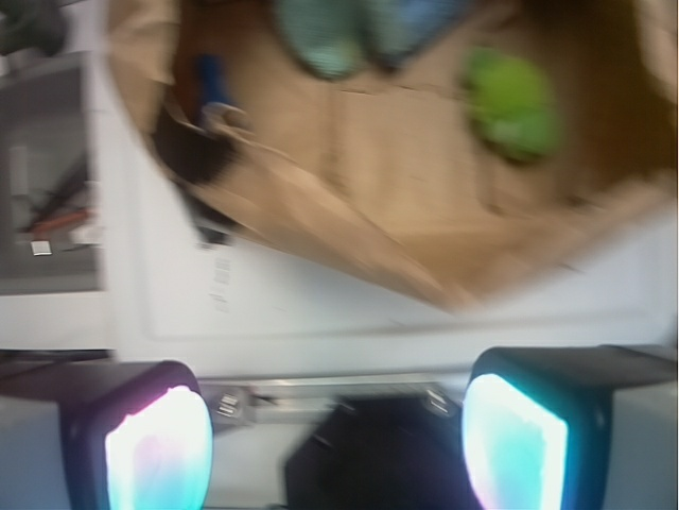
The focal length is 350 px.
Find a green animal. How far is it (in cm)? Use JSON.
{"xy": [512, 112], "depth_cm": 21.4}
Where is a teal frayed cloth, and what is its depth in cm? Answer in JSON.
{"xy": [331, 34], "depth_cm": 21.6}
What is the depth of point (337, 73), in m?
0.224
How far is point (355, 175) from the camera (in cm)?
22.9
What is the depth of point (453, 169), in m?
0.227
